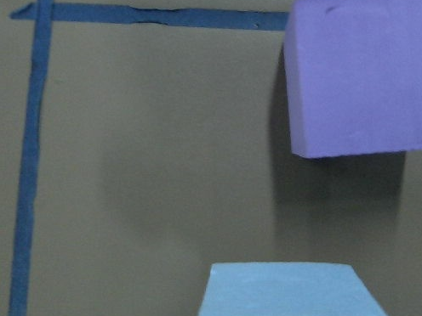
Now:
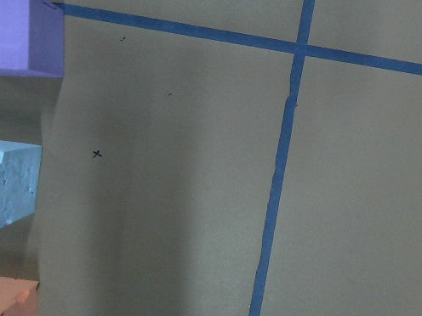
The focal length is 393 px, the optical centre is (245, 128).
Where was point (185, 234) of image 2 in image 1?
out of view
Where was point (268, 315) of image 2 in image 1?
out of view
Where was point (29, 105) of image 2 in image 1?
[354, 200]
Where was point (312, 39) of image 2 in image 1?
out of view
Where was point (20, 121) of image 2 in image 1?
[342, 229]
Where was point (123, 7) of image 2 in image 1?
out of view
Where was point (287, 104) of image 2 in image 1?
out of view
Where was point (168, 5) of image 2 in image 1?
out of view
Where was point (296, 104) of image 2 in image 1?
out of view
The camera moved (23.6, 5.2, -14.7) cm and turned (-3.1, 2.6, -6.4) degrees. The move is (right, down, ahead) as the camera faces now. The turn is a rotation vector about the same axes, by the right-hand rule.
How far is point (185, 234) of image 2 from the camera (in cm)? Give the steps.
In image 1: out of view, so can't triangulate
Estimated depth ≈ 35.9 cm
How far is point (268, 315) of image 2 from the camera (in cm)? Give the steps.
In image 1: out of view, so can't triangulate
Estimated depth ≈ 36.3 cm
